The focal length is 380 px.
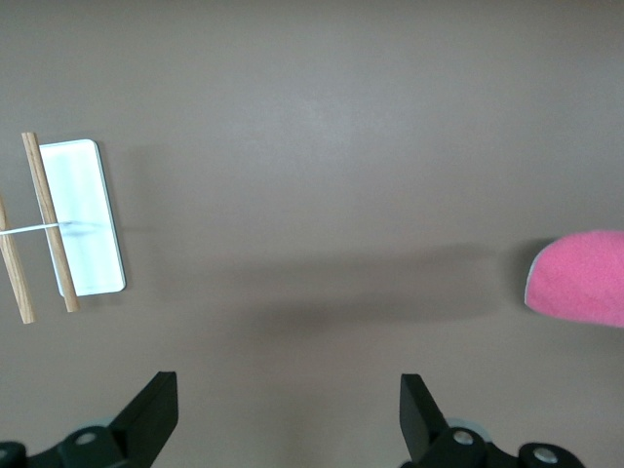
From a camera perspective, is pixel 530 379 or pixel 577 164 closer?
pixel 577 164

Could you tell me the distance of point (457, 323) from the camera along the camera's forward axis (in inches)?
23.93

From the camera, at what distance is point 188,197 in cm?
58.1

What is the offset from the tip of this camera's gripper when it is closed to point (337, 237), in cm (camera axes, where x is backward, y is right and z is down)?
(-42.3, 4.6, -6.4)

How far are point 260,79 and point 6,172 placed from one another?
0.421 m

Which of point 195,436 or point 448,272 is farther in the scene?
point 195,436

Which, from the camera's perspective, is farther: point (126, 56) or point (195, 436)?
point (195, 436)

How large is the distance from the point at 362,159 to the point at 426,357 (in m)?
0.338

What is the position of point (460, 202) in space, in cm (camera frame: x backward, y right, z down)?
(-57.4, 22.2, -5.5)

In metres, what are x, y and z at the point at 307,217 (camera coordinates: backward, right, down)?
(-0.583, -0.011, -0.031)

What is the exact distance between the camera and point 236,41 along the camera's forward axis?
0.541 m

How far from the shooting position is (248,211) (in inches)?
22.97

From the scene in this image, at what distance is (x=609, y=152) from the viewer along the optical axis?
556mm

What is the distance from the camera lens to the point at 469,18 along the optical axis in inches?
20.79

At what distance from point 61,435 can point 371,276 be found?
60.9 cm

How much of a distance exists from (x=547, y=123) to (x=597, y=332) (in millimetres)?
346

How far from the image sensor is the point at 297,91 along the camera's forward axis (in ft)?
1.806

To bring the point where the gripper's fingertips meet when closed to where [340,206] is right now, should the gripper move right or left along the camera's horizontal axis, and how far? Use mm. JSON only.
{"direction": "right", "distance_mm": 50}

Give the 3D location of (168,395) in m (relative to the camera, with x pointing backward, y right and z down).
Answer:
(-0.141, -0.055, 0.059)

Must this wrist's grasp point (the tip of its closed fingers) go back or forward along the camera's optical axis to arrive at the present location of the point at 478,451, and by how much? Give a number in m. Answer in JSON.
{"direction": "back", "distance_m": 0.066}

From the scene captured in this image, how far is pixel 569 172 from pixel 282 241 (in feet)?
1.466

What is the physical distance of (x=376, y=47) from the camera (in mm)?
538

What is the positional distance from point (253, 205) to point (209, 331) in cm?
22.3

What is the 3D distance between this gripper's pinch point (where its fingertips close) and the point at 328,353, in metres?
0.476

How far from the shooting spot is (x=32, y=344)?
63.1 centimetres
